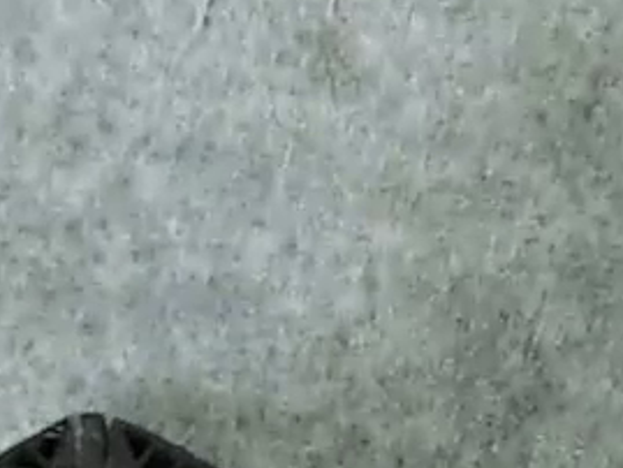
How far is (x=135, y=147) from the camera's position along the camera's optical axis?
0.14 metres

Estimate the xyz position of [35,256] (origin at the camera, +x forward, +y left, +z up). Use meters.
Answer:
(0.130, 0.035, -0.003)

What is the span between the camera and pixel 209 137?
0.451 ft

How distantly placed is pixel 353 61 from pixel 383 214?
0.82 inches

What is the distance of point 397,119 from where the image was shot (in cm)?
14.3

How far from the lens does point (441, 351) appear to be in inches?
5.51

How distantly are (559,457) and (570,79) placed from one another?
0.164ft

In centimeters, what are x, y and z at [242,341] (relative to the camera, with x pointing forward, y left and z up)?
(13.4, 0.9, -1.4)

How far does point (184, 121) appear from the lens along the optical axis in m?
0.14

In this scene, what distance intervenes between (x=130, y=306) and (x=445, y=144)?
47 mm

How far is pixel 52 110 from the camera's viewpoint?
5.25 inches

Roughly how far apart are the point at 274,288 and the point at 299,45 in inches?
1.28

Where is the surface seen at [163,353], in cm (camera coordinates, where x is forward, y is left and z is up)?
(13.2, 1.9, -1.5)

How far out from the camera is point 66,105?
134 mm

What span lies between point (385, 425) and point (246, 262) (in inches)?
1.07

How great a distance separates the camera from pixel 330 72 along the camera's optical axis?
0.14 meters

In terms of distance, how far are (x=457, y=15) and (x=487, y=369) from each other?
4.7cm

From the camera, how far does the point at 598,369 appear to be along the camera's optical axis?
144 mm
